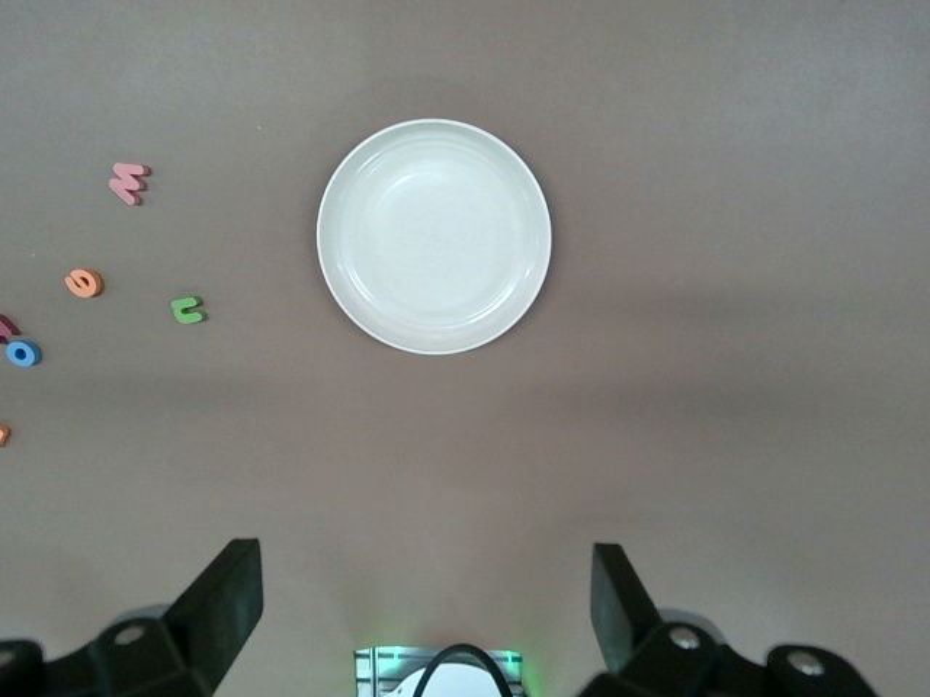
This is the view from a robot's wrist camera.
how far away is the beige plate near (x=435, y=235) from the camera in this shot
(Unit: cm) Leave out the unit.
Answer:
49.5
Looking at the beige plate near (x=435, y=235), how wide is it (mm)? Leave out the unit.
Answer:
199
